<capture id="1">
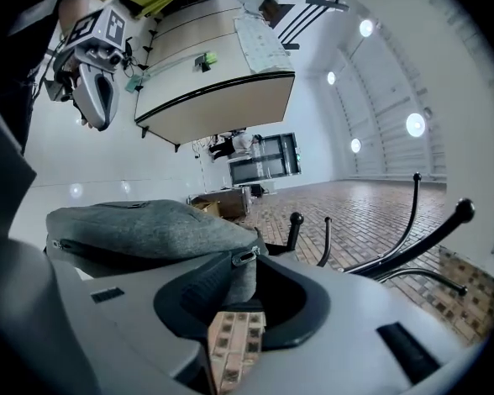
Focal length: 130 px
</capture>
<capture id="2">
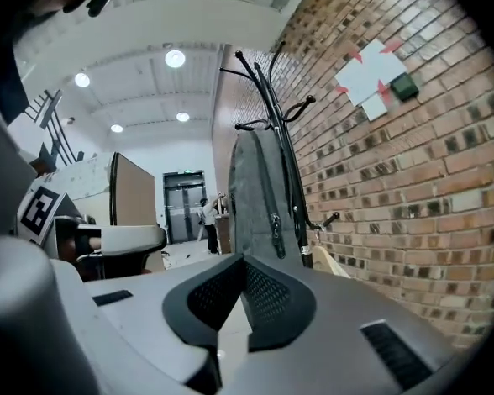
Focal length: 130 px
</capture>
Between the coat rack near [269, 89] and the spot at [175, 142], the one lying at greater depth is the spot at [175, 142].
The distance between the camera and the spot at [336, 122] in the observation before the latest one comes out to 3.29m.
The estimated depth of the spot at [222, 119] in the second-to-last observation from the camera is 1.33m.
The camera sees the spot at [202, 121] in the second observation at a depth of 4.18m.
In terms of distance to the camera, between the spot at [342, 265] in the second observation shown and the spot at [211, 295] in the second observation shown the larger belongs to the spot at [342, 265] in the second observation shown.
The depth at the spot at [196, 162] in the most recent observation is 4.02m.
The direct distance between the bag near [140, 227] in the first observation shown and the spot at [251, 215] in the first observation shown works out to 1.80m.
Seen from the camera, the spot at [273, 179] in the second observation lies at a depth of 0.19m.
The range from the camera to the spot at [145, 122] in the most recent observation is 3.29m.
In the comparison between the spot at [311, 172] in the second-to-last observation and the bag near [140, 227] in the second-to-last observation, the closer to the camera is the bag near [140, 227] in the second-to-last observation.
